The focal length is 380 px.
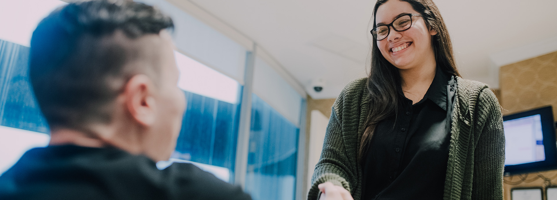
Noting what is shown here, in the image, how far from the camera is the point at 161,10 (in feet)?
1.53

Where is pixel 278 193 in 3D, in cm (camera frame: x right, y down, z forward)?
(0, 130, 531)

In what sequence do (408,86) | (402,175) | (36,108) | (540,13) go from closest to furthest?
(36,108) < (402,175) < (408,86) < (540,13)

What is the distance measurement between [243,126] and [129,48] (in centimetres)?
405

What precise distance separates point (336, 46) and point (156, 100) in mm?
4322

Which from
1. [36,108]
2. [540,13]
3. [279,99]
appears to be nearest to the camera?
[36,108]

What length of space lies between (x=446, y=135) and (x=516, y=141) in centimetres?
363

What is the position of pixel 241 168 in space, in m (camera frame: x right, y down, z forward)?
(-0.42, 0.76, 4.29)

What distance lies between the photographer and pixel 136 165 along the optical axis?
369mm

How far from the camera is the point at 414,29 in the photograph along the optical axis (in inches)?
48.6

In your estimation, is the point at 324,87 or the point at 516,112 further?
the point at 324,87

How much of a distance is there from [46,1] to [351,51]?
128 inches

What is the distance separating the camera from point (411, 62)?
124 centimetres

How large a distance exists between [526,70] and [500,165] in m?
3.98

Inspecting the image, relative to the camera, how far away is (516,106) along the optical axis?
4332 millimetres

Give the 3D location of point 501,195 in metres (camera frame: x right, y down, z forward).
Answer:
(0.60, 0.26, 1.03)

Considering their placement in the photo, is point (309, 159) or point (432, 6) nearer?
point (432, 6)

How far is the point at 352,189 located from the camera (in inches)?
44.0

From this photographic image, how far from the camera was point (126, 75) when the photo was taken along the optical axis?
40 centimetres

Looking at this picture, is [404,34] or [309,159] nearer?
[404,34]

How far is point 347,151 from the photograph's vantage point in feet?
3.79

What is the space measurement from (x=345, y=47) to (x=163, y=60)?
4.31 m

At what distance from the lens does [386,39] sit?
1266mm
